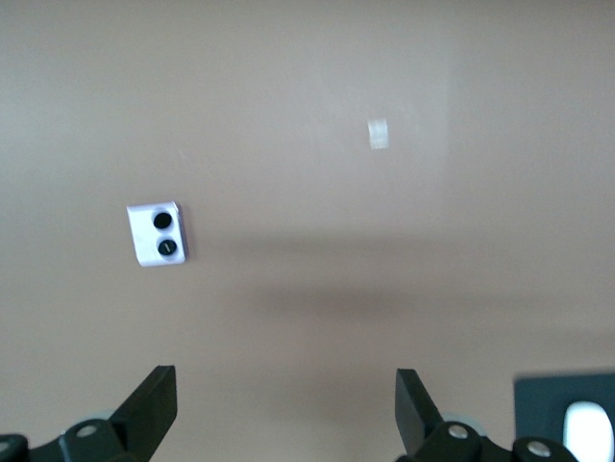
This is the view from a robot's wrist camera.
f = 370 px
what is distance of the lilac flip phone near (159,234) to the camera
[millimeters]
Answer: 543 millimeters
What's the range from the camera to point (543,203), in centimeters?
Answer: 50.0 centimeters
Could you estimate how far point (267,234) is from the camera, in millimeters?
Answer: 542 millimeters
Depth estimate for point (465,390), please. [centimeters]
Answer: 55.8 centimeters
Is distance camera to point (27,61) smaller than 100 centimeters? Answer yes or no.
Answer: Yes
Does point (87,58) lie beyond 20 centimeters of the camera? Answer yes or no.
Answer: Yes
